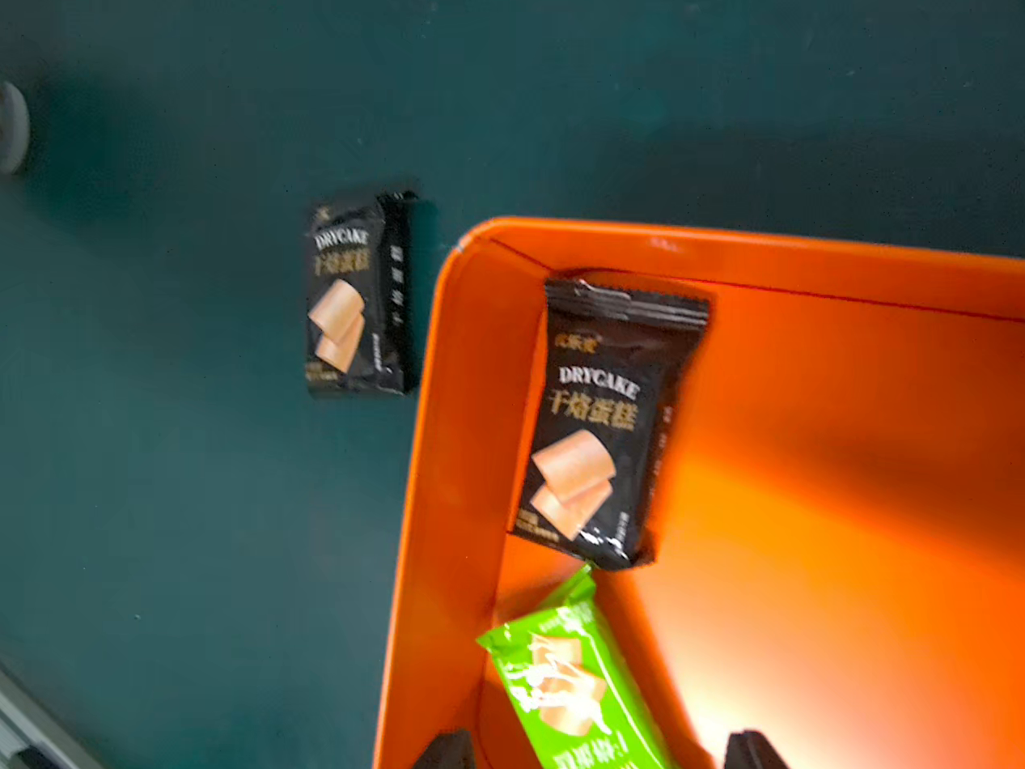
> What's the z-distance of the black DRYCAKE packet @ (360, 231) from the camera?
8.3 inches.
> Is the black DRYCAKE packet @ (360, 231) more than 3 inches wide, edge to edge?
no
